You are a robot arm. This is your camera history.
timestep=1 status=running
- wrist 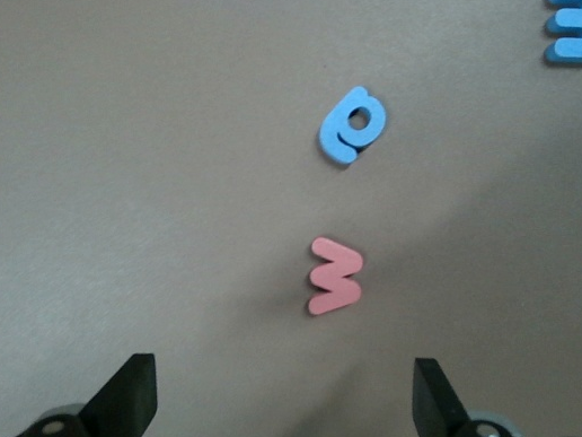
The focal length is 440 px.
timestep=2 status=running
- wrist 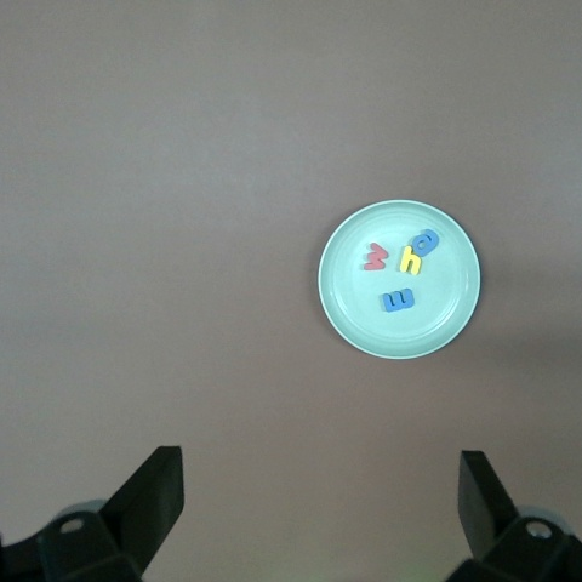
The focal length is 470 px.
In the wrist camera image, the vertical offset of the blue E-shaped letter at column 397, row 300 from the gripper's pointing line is 1.8cm up.
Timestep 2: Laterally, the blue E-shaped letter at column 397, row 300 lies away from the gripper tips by 6.8cm right.
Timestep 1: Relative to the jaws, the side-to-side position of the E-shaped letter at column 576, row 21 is 13.4cm right.
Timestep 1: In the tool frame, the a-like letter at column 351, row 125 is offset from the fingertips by 2.9cm right, 10.0cm up and 5.3cm forward.
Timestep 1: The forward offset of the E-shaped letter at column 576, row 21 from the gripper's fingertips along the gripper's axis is 5.3cm.
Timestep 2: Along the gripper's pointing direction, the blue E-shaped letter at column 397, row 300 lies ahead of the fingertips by 44.4cm.
